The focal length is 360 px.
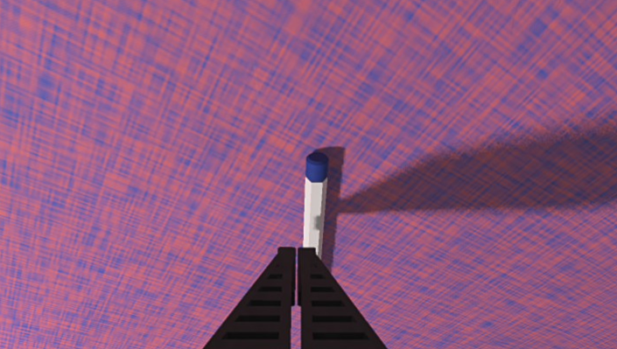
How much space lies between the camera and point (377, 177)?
0.159 meters

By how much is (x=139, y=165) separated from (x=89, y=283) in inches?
3.62

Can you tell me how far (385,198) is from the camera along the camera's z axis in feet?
0.546

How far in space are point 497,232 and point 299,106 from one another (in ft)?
0.399

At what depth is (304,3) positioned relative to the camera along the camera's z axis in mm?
117

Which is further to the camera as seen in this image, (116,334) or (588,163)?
(116,334)

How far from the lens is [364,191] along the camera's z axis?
0.537 ft

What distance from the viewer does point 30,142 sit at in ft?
0.467

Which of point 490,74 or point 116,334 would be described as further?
point 116,334

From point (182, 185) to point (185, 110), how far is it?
0.037m

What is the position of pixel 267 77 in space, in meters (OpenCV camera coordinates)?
(-0.015, -0.035, 0.131)

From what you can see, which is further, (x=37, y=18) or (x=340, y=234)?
(x=340, y=234)

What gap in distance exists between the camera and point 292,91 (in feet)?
0.440

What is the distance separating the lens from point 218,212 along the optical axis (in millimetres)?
168

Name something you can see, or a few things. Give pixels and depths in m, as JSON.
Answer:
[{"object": "pencil", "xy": [315, 199], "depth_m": 0.154}]

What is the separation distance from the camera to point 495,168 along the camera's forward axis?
0.520 ft

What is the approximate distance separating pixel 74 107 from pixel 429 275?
0.188 metres

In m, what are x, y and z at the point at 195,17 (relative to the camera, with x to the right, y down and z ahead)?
(-0.037, -0.051, 0.118)
